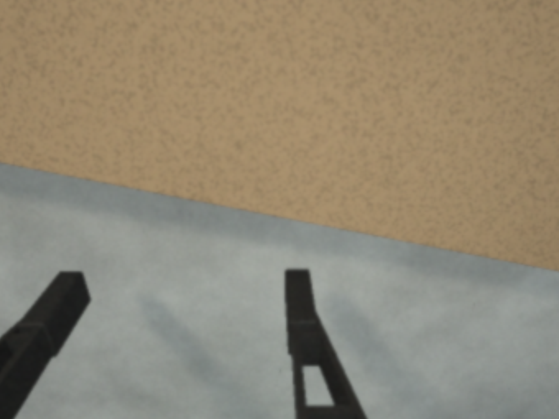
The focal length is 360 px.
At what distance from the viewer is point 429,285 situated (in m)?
0.16

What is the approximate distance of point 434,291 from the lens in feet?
0.52

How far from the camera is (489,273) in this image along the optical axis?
0.15m

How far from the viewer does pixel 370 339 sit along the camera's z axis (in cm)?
17.2

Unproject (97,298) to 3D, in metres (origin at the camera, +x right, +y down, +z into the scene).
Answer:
(-0.078, 0.038, 0.154)

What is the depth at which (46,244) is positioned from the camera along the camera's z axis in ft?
0.46

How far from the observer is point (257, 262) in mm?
147

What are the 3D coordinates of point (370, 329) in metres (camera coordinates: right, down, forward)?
(0.041, 0.054, 0.169)

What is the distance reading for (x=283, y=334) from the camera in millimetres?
169

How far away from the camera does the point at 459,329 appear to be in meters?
0.17

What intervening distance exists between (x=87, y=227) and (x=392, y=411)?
0.18m
